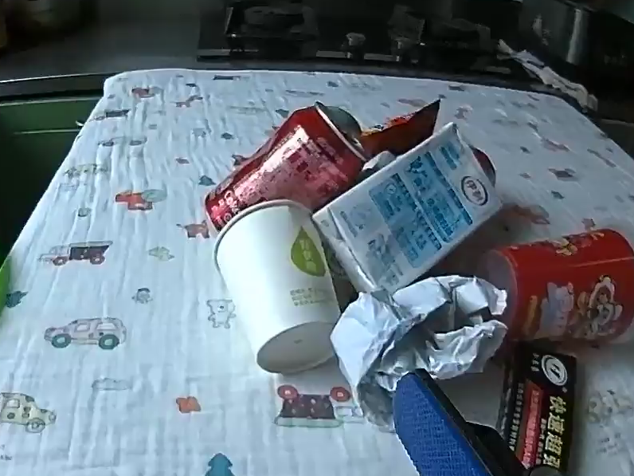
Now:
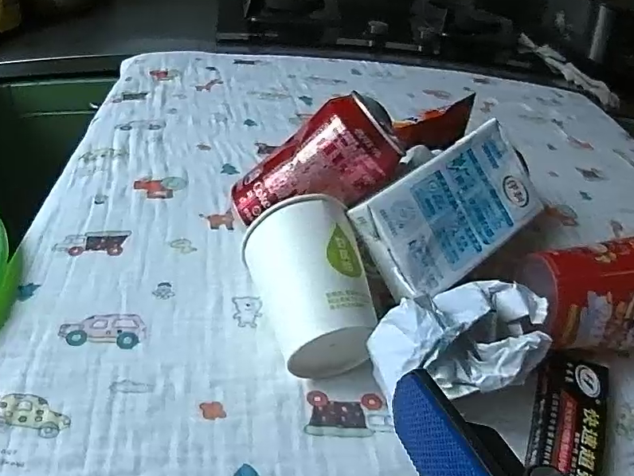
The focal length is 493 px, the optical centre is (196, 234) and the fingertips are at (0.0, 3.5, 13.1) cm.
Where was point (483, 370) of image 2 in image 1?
[441, 358]
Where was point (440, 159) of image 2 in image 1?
[397, 162]
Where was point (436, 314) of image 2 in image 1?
[393, 307]
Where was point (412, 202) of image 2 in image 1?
[371, 204]
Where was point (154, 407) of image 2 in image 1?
[133, 403]
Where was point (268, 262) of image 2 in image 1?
[237, 265]
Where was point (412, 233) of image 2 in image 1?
[372, 233]
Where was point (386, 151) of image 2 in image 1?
[348, 157]
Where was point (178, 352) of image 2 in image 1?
[156, 353]
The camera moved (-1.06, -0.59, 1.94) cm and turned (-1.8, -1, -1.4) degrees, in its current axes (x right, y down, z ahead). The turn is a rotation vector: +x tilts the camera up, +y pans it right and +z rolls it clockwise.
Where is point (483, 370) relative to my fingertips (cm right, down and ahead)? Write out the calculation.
In image 1: (441, 358)
Lens distortion: too large to triangulate
Estimated depth ≈ 18.8 cm
Right of the camera ≈ 12.9 cm
Down from the camera ≈ 6.1 cm
From the fingertips = (right, down, depth) - fingertips = (12.9, 6.1, 18.8) - (0.0, 3.5, 13.1) = (12.9, 2.6, 5.7) cm
Between the fingers? no
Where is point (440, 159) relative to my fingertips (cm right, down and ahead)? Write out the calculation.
In image 1: (397, 162)
Lens distortion: too large to triangulate
Estimated depth ≈ 24.4 cm
Right of the camera ≈ 13.3 cm
Down from the camera ≈ -4.1 cm
From the fingertips = (right, down, depth) - fingertips = (13.3, -4.1, 24.4) - (0.0, 3.5, 13.1) = (13.3, -7.6, 11.3) cm
Between the fingers? no
